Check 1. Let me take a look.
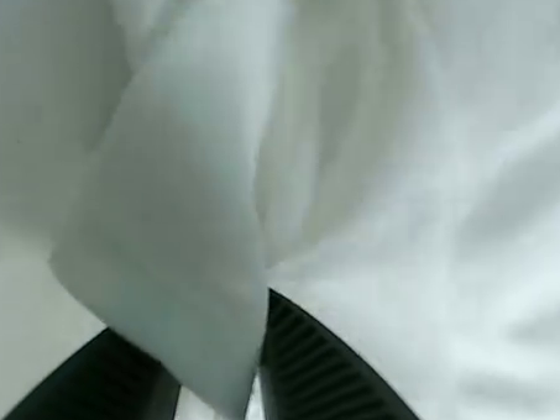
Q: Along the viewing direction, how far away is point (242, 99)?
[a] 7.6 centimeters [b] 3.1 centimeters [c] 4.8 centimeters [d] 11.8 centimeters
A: [d]
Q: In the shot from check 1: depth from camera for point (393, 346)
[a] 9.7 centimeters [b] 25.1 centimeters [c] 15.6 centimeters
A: [c]
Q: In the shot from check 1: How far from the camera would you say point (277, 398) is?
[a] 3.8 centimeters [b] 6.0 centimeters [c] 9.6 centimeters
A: [c]
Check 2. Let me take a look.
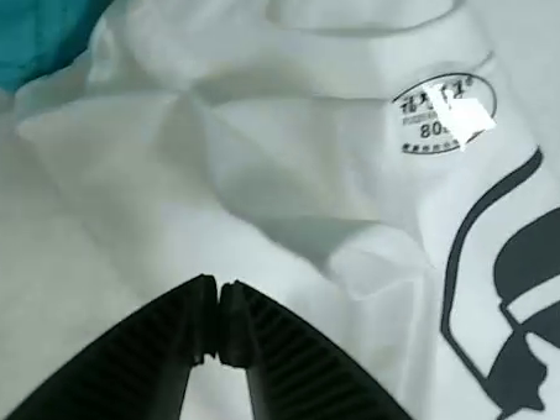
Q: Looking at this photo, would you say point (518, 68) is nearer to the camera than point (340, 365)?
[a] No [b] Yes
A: [a]
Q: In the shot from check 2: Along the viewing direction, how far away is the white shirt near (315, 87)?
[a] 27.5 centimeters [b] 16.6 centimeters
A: [b]
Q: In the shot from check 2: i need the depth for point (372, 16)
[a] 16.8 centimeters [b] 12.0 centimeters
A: [a]
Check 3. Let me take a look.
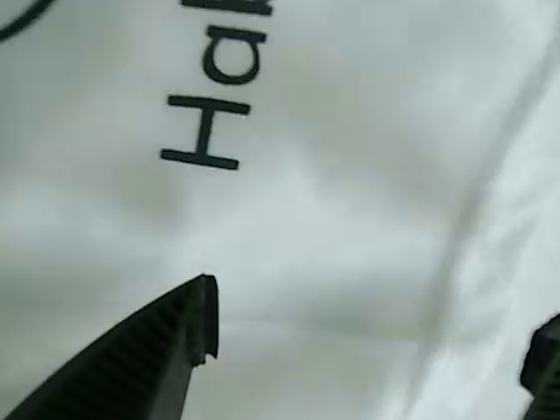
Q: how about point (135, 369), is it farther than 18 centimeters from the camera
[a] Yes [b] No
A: [b]
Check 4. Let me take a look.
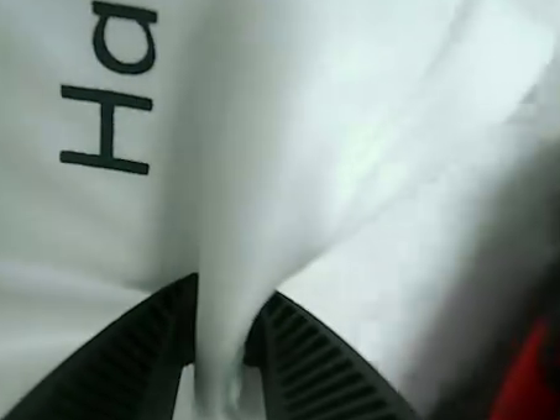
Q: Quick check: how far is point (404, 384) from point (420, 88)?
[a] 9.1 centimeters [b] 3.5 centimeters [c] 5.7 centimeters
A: [a]
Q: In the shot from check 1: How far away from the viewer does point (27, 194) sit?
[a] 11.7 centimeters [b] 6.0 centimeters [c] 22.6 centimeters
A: [a]
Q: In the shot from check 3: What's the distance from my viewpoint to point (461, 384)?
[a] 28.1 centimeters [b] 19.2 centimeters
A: [b]
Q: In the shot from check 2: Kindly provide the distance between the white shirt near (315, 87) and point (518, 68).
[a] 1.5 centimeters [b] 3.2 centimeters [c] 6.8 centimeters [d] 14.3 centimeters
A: [c]
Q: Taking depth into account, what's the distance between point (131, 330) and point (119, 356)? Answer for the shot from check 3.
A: 0.9 centimeters
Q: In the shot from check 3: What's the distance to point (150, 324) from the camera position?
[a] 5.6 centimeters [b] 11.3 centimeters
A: [b]
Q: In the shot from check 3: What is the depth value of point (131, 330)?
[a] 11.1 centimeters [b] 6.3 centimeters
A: [a]
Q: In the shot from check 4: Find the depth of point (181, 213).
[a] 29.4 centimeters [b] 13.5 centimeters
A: [b]
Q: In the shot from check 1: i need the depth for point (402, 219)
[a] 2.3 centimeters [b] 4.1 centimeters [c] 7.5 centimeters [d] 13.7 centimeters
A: [d]
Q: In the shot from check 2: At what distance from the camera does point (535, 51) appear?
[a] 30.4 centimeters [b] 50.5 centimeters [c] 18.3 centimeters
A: [c]
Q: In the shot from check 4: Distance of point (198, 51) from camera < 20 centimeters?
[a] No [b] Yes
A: [b]
